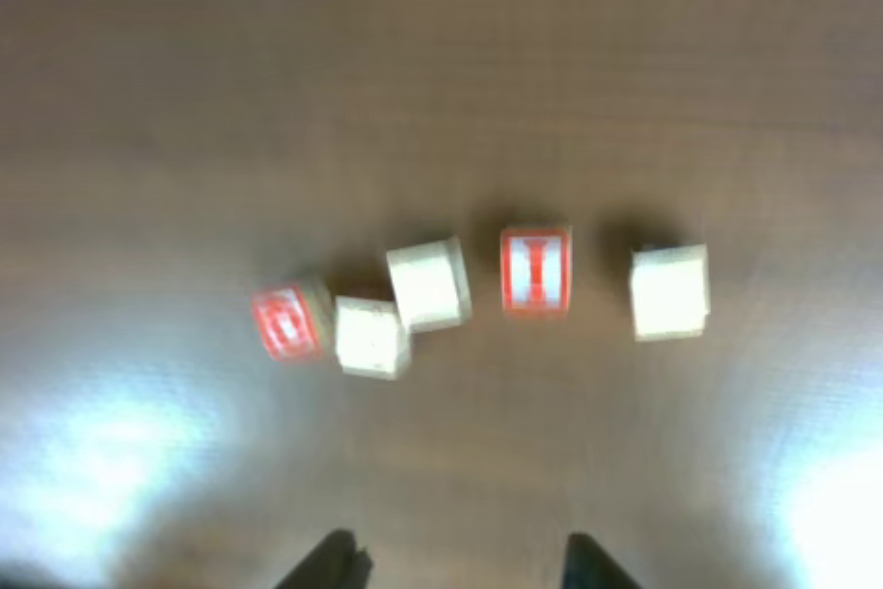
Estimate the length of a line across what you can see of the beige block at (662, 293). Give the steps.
True span ~ 3.5 cm
Edge pixels: (632, 295), (709, 290)
Apparent span = sqrt((709 - 632)**2 + (295 - 290)**2) = 77 px
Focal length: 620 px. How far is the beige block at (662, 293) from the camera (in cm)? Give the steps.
Depth = focal length * true span / apparent span = 620 * 3.5 / 77 = 28.2 cm
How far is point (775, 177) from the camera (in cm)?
29.1
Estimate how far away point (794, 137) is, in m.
0.29
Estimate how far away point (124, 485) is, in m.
0.42
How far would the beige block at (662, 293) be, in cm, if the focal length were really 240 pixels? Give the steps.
Depth = focal length * true span / apparent span = 240 * 3.5 / 77 = 10.9 cm
